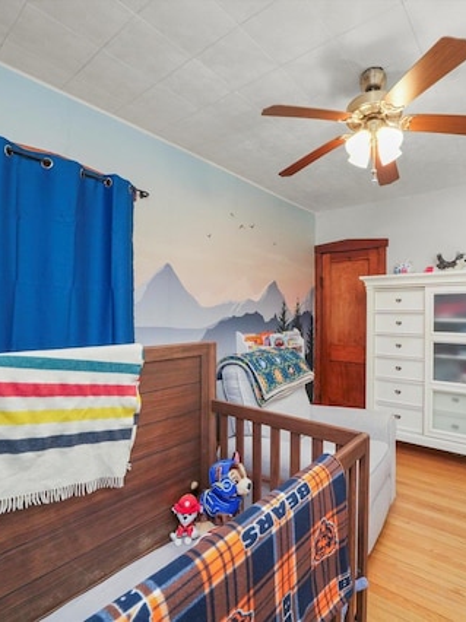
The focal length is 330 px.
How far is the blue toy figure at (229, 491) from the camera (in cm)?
133.4
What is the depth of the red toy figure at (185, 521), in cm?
131.8
